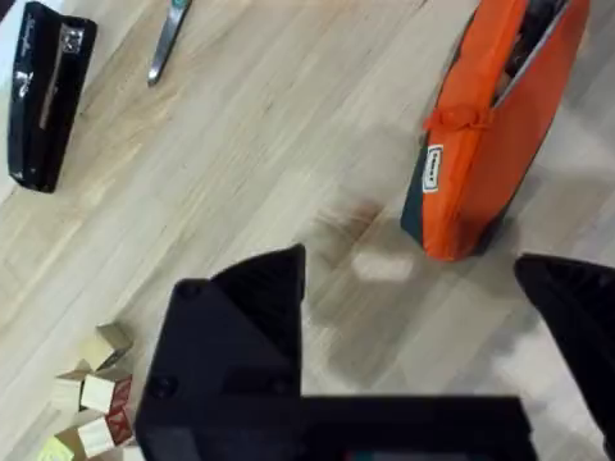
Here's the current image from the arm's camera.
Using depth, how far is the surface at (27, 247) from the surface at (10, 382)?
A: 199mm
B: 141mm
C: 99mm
B
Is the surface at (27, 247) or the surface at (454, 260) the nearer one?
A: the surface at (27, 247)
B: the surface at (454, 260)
B
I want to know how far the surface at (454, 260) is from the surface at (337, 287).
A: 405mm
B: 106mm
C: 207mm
B
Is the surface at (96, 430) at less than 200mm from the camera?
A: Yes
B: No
B
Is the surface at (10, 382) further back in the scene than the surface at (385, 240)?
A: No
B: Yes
B
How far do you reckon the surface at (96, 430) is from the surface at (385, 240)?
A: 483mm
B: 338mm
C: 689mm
B
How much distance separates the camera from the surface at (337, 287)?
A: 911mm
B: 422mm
B
